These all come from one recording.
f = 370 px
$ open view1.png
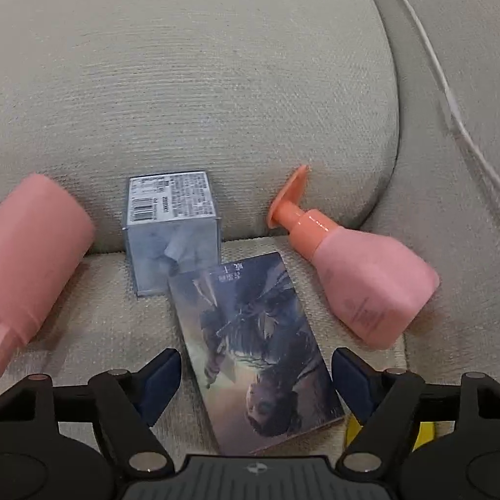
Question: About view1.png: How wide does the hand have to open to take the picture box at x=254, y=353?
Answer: About 52mm

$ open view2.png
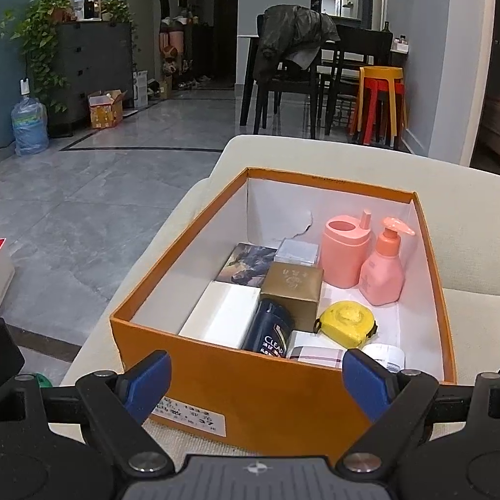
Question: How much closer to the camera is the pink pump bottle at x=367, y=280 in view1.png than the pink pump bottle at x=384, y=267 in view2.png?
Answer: 193mm

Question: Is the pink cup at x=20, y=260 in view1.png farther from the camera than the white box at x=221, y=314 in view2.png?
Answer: No

